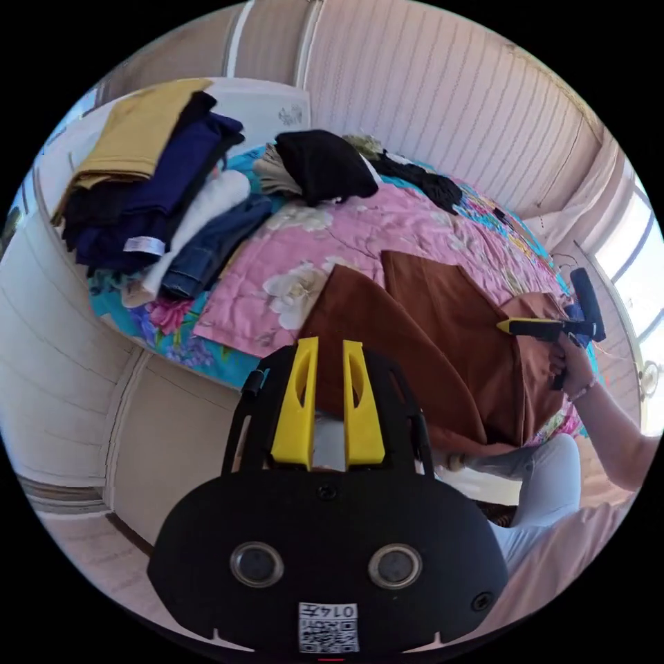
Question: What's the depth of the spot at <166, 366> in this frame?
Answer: In this image, the depth of the spot at <166, 366> is roughly 772 mm.

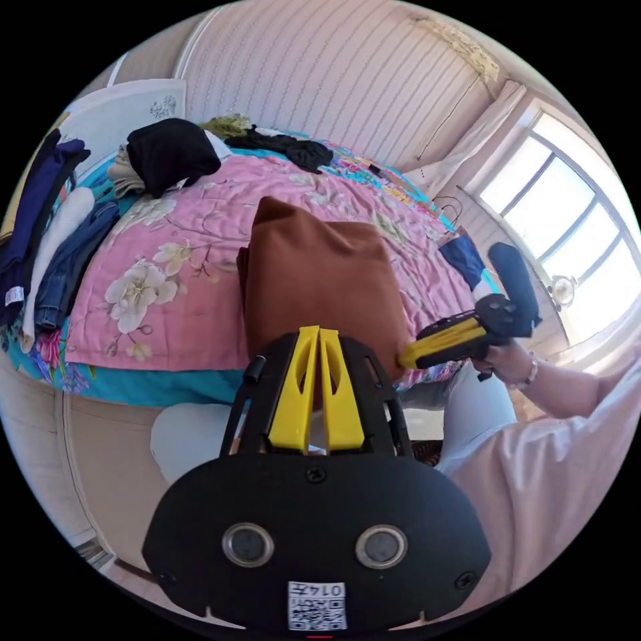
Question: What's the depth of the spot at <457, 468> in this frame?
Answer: In this image, the depth of the spot at <457, 468> is roughly 233 mm.

